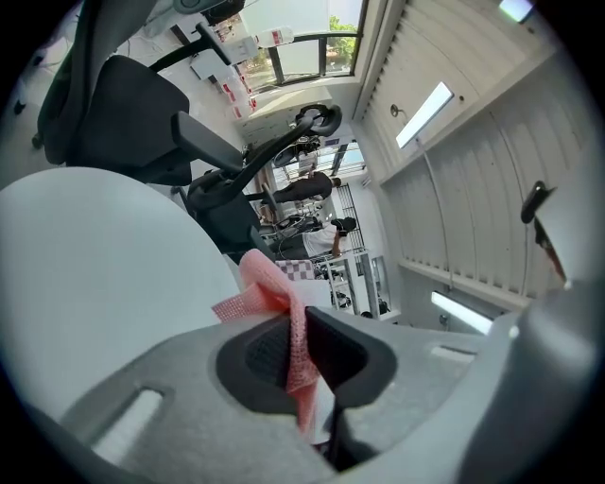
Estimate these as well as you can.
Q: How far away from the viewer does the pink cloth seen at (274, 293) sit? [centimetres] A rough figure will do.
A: The pink cloth seen at (274, 293) is at a depth of 11 cm.
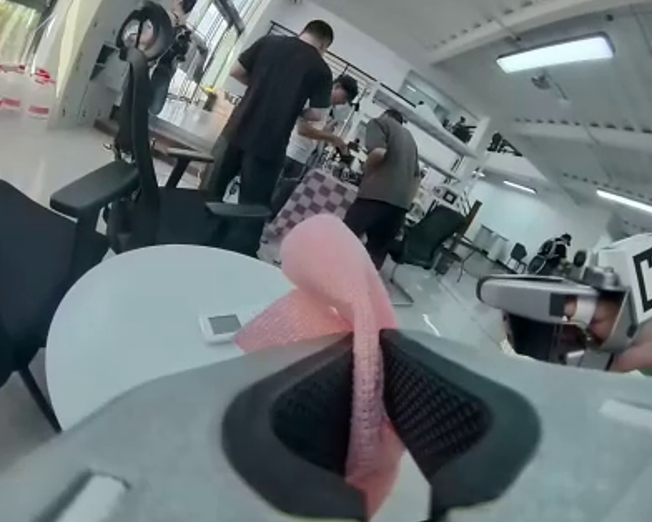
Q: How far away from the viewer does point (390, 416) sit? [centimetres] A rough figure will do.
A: Point (390, 416) is at a depth of 11 cm.
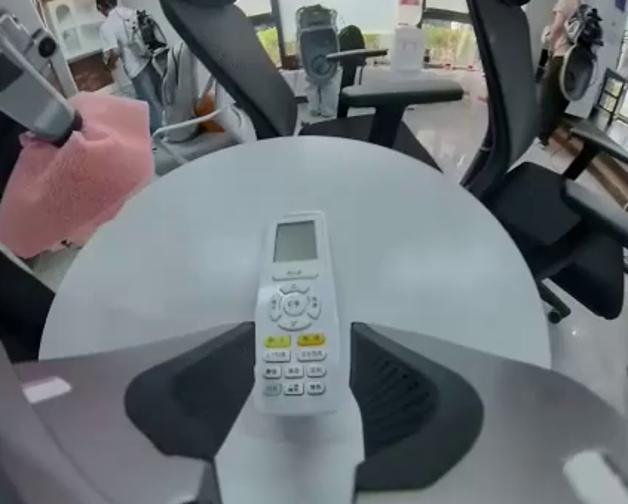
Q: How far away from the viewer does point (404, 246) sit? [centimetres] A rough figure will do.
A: Point (404, 246) is at a depth of 20 cm.
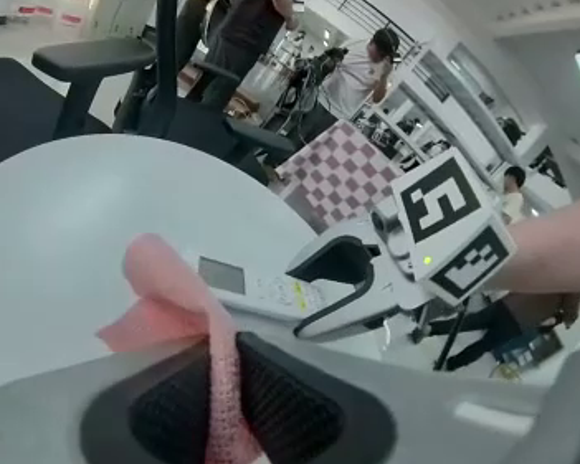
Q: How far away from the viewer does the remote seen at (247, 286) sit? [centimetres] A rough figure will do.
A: The remote seen at (247, 286) is at a depth of 22 cm.
